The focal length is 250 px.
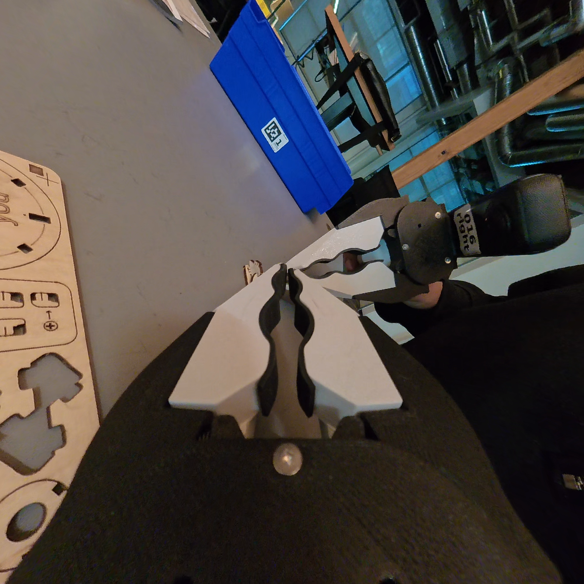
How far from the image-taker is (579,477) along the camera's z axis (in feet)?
0.520

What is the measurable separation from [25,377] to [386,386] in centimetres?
11.4

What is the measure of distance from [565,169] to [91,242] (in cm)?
451.7

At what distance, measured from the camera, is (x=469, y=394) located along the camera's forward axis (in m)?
0.250

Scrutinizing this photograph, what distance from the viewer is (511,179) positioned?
3450 mm

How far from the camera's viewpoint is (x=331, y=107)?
4.775ft

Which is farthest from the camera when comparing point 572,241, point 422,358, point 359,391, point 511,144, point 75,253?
point 511,144

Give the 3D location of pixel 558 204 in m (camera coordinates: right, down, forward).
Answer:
(0.145, -0.047, 0.133)

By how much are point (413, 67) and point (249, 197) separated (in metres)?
6.950

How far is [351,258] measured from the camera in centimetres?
26.1

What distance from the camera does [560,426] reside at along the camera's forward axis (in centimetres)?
18.4

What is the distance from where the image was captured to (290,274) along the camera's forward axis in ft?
0.412

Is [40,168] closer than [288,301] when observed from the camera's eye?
Yes

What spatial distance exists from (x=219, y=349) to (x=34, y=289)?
7.3cm

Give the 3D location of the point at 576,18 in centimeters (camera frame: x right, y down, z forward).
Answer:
(208.0, -200.2, 179.3)

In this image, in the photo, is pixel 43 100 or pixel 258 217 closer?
pixel 43 100

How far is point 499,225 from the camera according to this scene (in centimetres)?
15.6

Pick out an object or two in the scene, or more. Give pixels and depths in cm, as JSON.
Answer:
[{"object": "blue plastic bin", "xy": [278, 120], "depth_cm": 38.9}]
